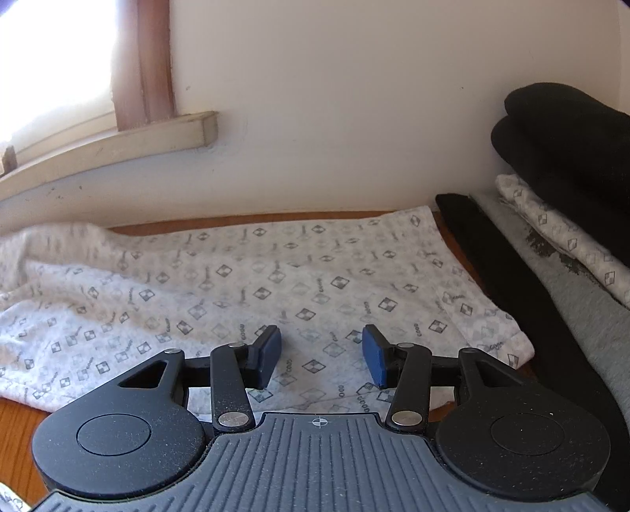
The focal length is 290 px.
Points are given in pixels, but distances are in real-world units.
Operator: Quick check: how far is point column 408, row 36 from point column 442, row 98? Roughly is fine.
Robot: 7 cm
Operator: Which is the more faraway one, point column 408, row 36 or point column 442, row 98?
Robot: point column 442, row 98
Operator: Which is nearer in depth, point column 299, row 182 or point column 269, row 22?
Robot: point column 269, row 22
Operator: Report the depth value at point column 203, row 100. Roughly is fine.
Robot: 23 cm
